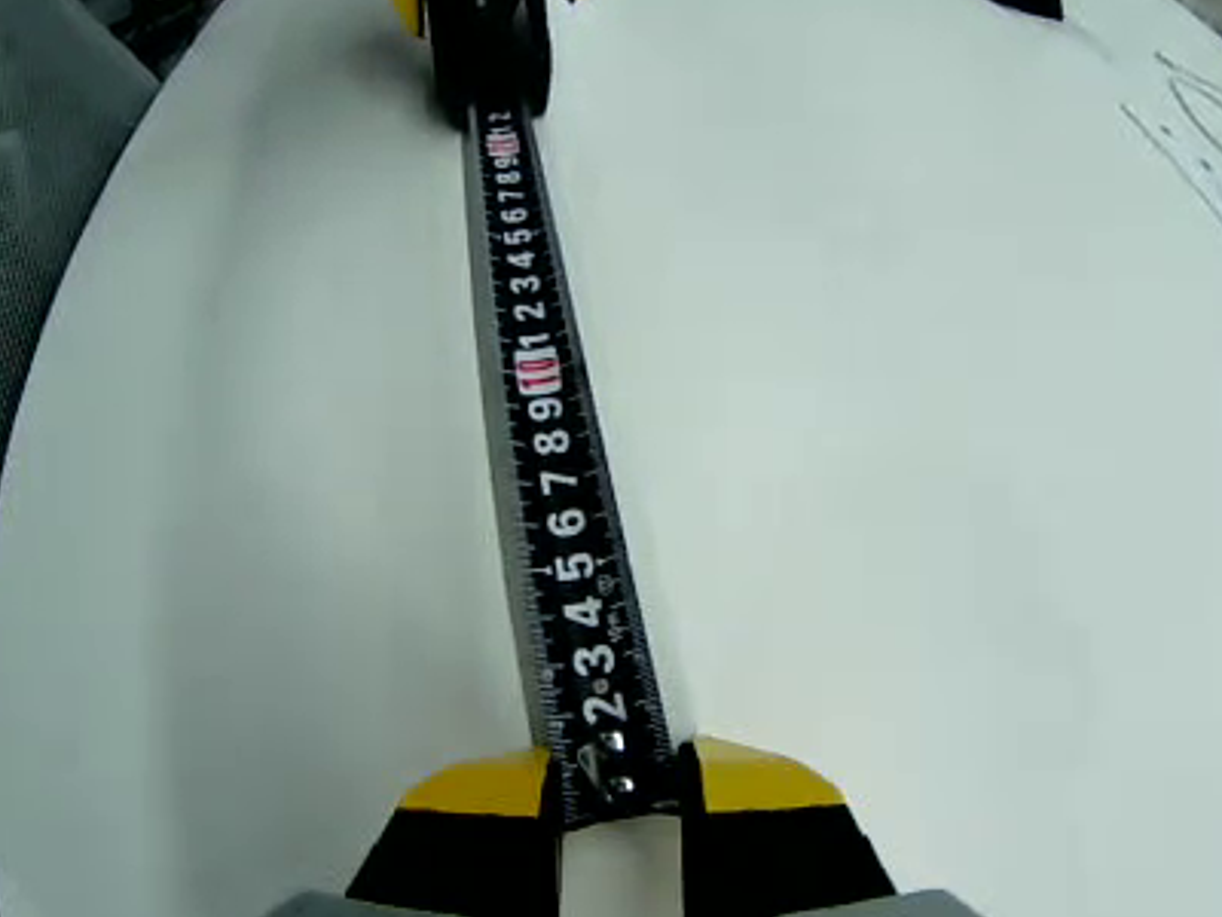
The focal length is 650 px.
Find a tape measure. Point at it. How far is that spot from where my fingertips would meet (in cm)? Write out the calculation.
Where the fingertips would meet: pixel (621, 742), depth ≈ 12.5 cm
Tape measure: pixel (572, 597), depth ≈ 12.9 cm
Ahead = object depth − fingertip depth = 12.9 − 12.5 = 0.4 cm
Right of the fingertips ≈ -1.0 cm
Down from the fingertips ≈ -3.1 cm
Straight-line distance = √(ahead² + right² + down²) = √(0.4² + (-1.0)² + (-3.1)²) = 3.3 cm
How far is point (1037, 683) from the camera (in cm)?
12.7
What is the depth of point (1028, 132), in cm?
23.5
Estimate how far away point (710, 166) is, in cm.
21.2
